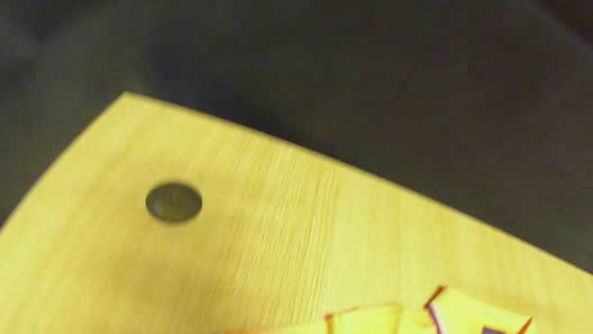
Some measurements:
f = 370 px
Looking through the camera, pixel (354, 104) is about 14.9 inches away.
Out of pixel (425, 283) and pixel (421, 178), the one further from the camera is pixel (421, 178).
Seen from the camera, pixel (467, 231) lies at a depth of 15.0 inches.
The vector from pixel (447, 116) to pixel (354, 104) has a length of 4.0 inches.
